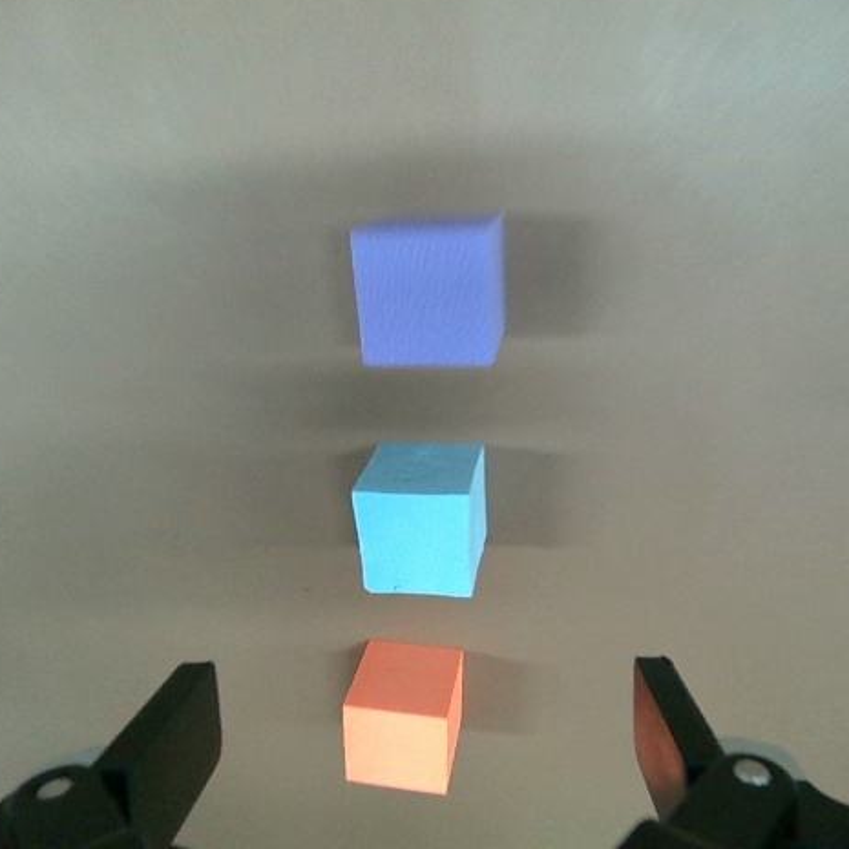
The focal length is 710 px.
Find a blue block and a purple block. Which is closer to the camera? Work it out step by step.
Blue block: pixel (417, 517), depth ~ 34.5 cm
Purple block: pixel (428, 294), depth ~ 29.9 cm
Compare the depths: 29.9 < 34.5
Answer: purple block
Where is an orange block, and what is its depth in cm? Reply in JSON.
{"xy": [406, 716], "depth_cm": 39.9}
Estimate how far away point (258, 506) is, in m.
0.43
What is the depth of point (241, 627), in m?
0.47
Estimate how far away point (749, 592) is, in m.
0.41
